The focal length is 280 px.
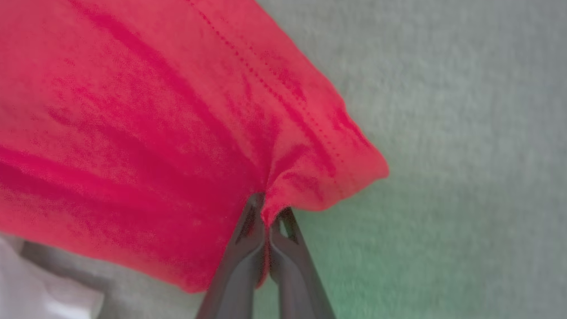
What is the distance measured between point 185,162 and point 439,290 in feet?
0.346

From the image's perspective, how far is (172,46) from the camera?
10.3cm

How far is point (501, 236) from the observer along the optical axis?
10.9cm

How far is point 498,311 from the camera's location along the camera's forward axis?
10.8cm

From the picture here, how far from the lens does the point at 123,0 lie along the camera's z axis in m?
0.101

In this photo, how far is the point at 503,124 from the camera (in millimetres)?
110

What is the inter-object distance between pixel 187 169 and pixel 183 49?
46 mm

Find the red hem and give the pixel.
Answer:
[343, 169]

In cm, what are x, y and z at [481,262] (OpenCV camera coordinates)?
(7.3, 3.8, 10.8)

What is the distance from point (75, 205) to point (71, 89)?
0.147 feet

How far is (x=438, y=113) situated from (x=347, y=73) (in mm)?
37

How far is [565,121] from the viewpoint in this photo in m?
0.113

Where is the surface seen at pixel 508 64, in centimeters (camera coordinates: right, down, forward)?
(8.7, -3.7, 11.2)

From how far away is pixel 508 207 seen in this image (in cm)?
10.9

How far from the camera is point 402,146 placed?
10.7 cm
